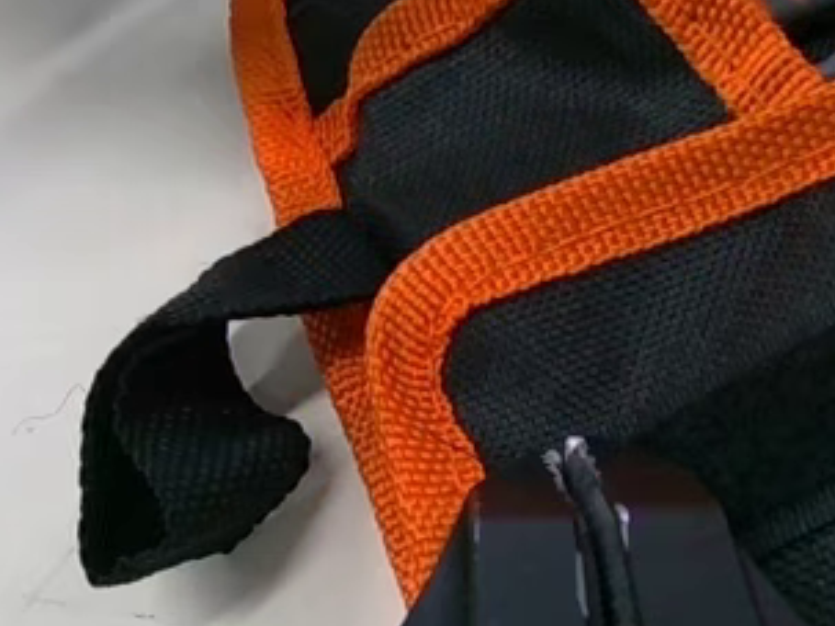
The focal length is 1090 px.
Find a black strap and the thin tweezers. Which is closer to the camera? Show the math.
Black strap: pixel (177, 459), depth ~ 11.3 cm
Thin tweezers: pixel (591, 511), depth ~ 8.8 cm
Compare the depths: 8.8 < 11.3
Answer: thin tweezers
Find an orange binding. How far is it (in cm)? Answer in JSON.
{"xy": [684, 210], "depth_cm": 11.2}
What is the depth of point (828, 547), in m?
0.09
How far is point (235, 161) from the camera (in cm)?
15.8
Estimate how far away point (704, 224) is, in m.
0.11
